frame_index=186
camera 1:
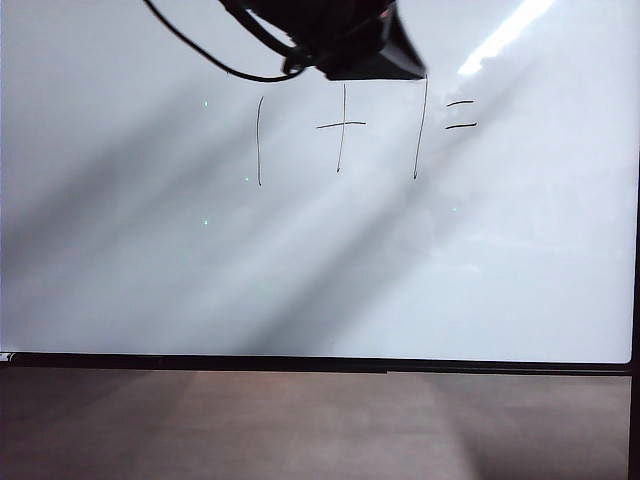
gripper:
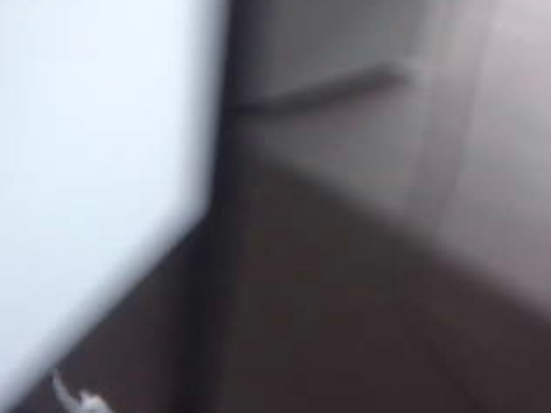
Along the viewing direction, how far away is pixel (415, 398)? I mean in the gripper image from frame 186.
1.28 metres.
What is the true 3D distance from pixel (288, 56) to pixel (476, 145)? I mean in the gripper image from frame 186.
0.45 metres.
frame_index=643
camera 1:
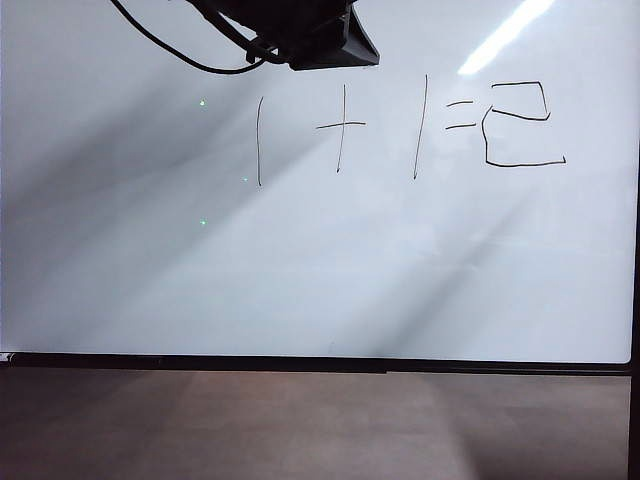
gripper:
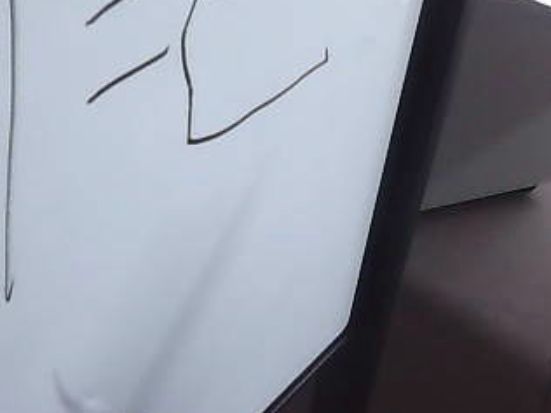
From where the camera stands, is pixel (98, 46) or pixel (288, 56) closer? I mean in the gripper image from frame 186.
Pixel (98, 46).
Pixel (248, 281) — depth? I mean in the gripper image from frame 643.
0.42 metres.
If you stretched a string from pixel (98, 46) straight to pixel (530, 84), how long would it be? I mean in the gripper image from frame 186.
1.71 metres.
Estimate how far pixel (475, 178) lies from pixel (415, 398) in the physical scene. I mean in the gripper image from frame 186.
0.55 metres.
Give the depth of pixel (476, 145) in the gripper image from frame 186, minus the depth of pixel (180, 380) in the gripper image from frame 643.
1.33 metres.
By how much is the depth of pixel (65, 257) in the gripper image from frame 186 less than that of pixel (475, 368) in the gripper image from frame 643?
1.03 metres.
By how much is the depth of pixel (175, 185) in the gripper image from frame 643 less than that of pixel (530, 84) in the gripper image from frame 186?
1.61 metres.
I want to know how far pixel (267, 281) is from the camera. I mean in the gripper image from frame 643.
0.44 metres.
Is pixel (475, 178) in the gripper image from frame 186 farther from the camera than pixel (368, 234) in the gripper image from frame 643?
Yes.
